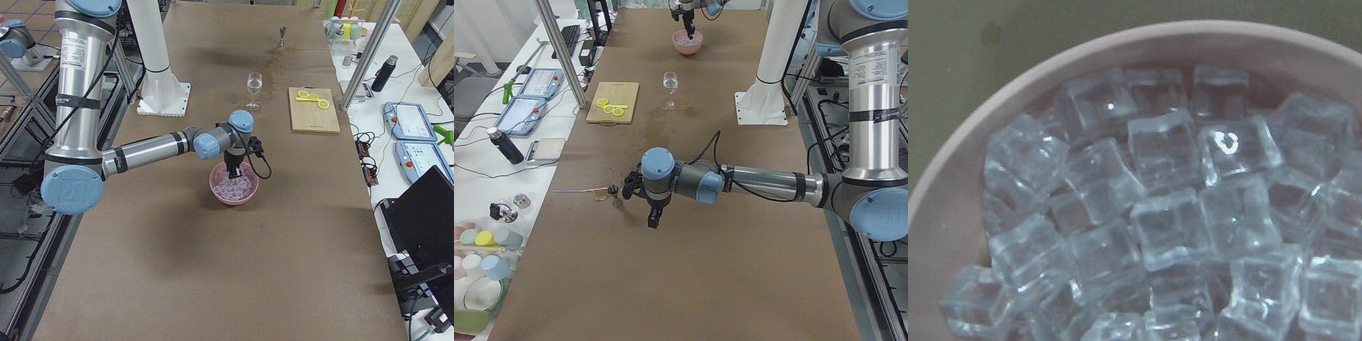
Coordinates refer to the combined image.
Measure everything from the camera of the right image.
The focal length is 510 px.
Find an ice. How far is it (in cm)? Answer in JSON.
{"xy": [1174, 213], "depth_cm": 19.1}
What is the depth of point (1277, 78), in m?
0.187
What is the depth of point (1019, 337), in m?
0.194
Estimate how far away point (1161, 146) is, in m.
0.192
